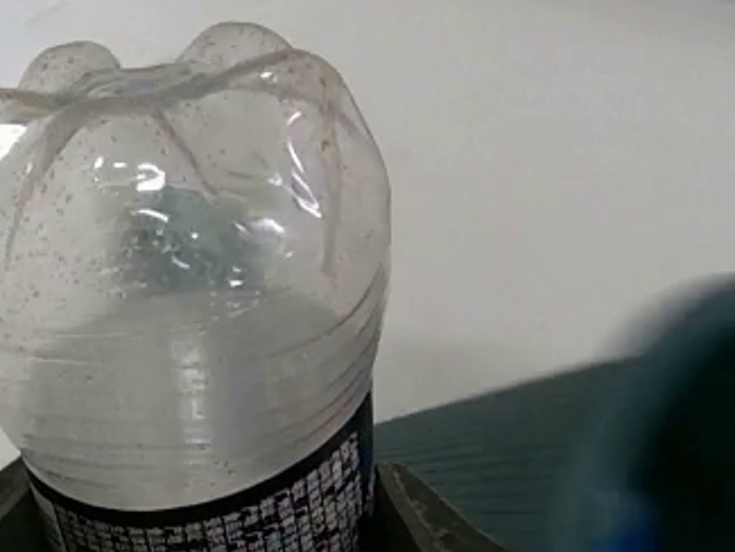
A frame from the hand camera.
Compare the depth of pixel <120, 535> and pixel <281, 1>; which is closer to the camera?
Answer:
pixel <120, 535>
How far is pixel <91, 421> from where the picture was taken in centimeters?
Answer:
10.4 cm
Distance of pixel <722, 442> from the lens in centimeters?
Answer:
42.5 cm
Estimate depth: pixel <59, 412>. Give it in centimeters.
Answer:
10.5 cm
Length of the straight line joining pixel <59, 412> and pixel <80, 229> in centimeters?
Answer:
2.3 cm
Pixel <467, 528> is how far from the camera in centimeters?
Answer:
10.9 cm
